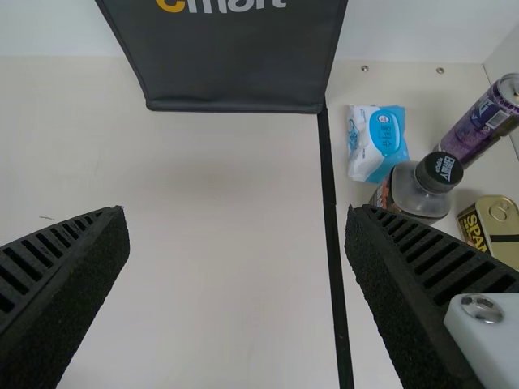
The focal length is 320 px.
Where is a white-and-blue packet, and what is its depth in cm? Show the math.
Position in the image: (376, 142)
Edges: (347, 144), (406, 143)
Size in pixels = √((406 - 347)² + (144 - 143)²) = 59 px
Real size ≈ 8.7 cm
Depth = focal length · real size / size in pixels = 320 · 8.7 / 59 = 47.2 cm
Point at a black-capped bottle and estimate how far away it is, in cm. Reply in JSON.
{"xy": [409, 195], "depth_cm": 33.9}
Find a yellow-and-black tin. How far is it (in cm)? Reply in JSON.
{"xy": [491, 232], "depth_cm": 41.6}
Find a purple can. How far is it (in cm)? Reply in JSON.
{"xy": [478, 125], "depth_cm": 41.6}
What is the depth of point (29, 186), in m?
0.48
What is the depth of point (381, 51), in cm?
59.1
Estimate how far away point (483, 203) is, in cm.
43.3
